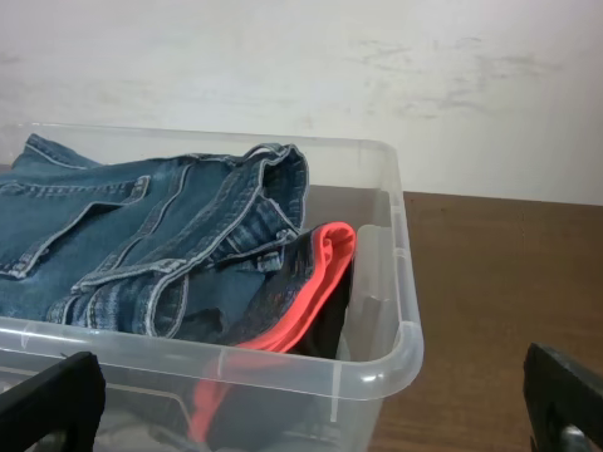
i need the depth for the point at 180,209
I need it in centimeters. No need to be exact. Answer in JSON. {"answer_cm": 30}
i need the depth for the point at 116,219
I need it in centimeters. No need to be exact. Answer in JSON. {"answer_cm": 29}
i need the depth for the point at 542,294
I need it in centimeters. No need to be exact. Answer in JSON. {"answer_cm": 40}
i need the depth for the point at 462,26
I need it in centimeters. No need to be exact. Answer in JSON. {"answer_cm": 51}
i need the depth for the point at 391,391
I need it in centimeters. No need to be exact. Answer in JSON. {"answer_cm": 14}
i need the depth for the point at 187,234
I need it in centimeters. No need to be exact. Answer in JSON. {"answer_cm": 25}
